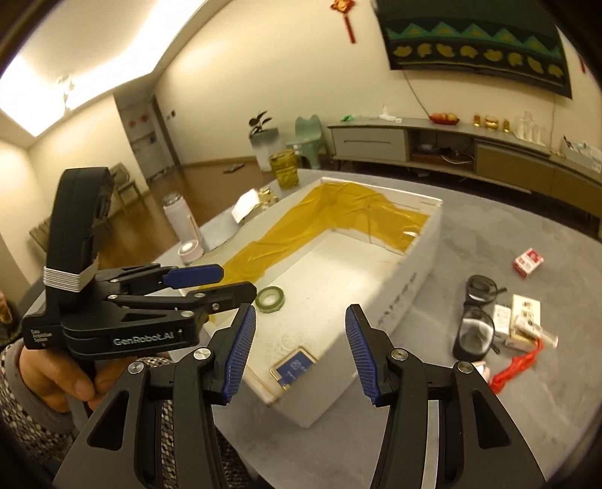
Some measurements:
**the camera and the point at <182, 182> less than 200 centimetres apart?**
no

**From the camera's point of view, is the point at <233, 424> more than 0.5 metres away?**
no

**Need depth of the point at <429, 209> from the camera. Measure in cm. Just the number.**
26.5

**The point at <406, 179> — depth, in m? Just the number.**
1.517

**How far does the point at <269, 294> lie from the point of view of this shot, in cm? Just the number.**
34.8

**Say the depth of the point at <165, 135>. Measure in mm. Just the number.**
3817

